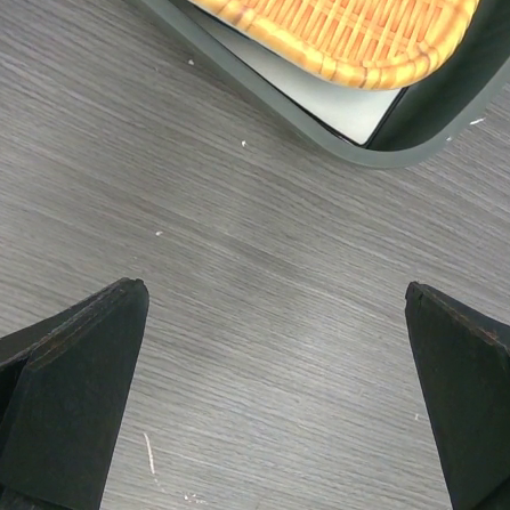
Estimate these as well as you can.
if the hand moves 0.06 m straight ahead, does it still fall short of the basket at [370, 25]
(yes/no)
Yes
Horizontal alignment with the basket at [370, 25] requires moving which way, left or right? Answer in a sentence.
Aligning the TCP with the basket at [370, 25] requires a shift to the right.
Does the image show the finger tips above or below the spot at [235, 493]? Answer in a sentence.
In the image, the finger tips are above the spot at [235, 493].
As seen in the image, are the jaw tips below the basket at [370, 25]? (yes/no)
Yes.
